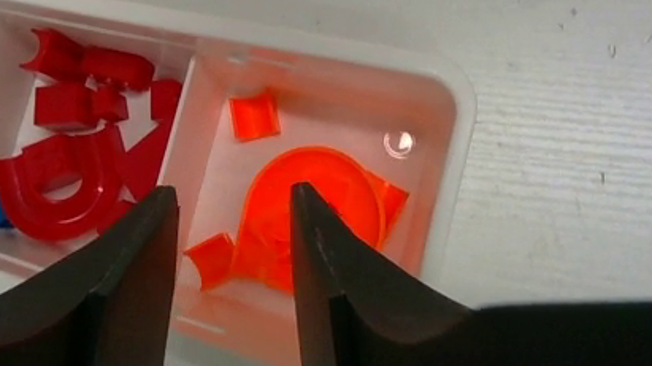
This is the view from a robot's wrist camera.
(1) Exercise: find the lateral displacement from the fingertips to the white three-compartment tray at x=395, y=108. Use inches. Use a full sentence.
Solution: The arm's lateral step to align the jaws with the white three-compartment tray at x=395, y=108 is 2.0 inches right.
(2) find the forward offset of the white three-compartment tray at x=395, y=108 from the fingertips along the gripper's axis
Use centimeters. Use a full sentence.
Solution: Looking down the gripper's axis, the fingertips are behind the white three-compartment tray at x=395, y=108 by 5.2 centimeters.
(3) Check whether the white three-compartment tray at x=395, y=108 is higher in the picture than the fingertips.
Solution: Yes.
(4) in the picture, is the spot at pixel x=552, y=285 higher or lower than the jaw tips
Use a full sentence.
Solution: The spot at pixel x=552, y=285 is lower in the picture.
